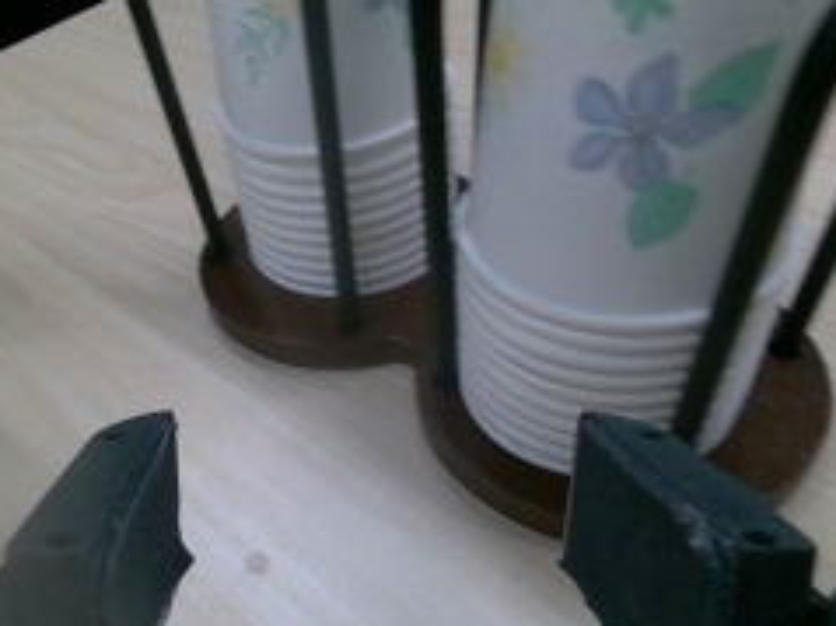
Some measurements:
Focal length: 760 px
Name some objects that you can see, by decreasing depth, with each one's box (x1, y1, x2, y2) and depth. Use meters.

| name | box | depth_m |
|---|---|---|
| floral paper cup | [210, 0, 416, 150] | 0.200 |
| brown cup holder | [199, 210, 833, 535] | 0.189 |
| floral paper cup | [465, 0, 826, 318] | 0.128 |

